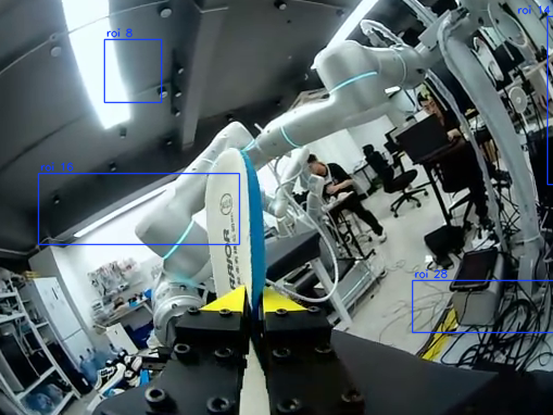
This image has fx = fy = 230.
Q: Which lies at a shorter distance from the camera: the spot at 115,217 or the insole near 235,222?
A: the insole near 235,222
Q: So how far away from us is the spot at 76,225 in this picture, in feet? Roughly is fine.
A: 11 feet
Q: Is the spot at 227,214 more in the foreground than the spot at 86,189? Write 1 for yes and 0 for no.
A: 1
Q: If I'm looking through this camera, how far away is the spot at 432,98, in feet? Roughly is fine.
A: 4 feet
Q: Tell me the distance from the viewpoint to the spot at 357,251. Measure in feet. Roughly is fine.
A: 8 feet
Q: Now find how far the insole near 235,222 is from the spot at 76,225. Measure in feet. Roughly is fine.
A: 16 feet
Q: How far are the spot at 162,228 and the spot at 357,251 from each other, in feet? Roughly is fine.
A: 7 feet
